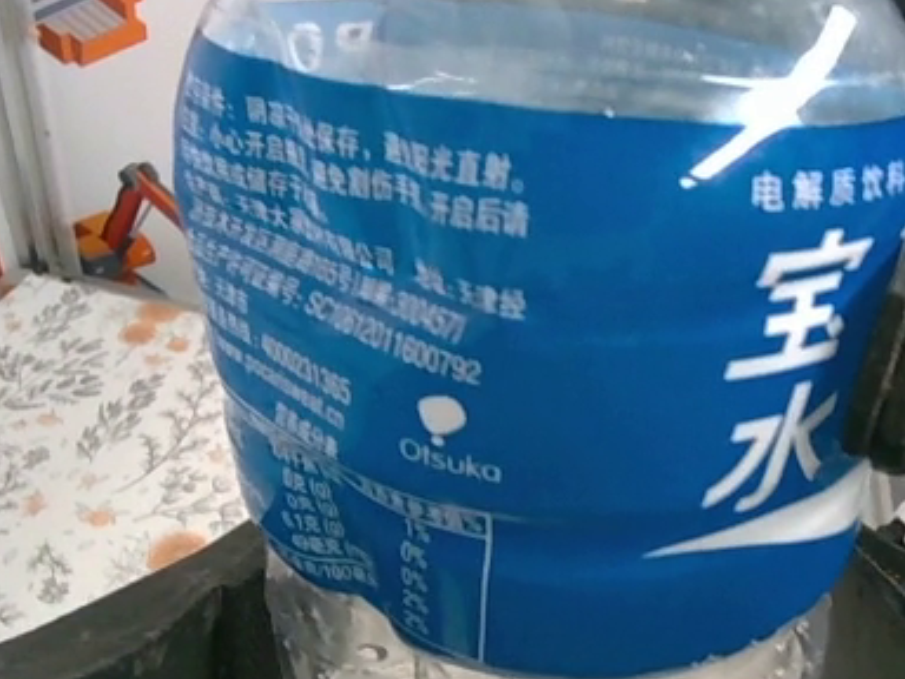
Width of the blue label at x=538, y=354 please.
51 mm
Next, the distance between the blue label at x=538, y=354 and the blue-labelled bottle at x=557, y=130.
14 mm
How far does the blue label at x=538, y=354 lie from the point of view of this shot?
60 mm
